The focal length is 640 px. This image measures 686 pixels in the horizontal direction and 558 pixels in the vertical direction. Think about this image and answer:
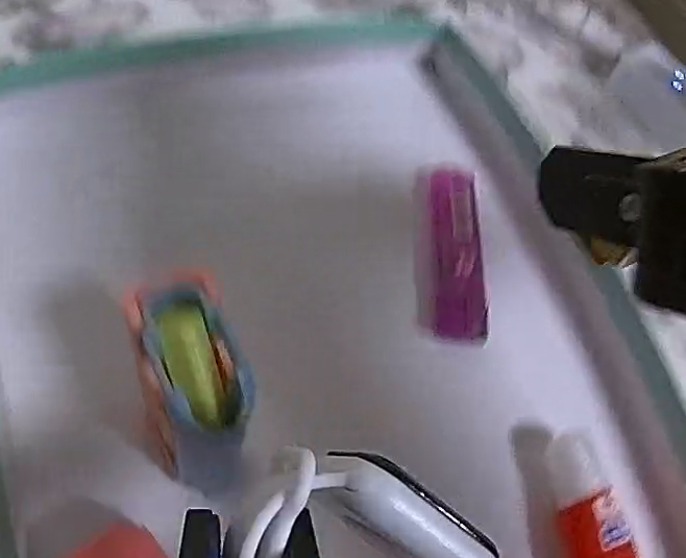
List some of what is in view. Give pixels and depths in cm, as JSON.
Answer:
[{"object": "tray", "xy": [646, 366], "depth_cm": 22.8}]

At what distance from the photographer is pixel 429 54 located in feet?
1.038

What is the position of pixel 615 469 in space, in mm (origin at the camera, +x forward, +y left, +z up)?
(224, -107, -69)

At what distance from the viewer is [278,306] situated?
8.96 inches

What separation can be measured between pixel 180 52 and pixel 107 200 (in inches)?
3.06

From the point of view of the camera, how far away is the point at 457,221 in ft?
0.832

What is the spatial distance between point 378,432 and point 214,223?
0.099m

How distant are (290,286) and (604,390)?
132 millimetres

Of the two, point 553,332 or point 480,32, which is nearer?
point 553,332

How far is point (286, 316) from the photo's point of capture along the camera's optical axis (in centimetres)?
22.6

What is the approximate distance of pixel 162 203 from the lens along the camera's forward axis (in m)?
0.241

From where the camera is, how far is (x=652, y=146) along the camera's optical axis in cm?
34.7

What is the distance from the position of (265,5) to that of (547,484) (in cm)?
27.4

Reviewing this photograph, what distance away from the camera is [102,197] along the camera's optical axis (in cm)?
23.7

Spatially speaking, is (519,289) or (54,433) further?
(519,289)

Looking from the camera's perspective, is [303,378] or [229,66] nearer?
[303,378]

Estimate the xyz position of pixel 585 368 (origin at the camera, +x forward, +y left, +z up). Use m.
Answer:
(0.245, -0.099, -0.033)

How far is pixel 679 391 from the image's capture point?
0.215m
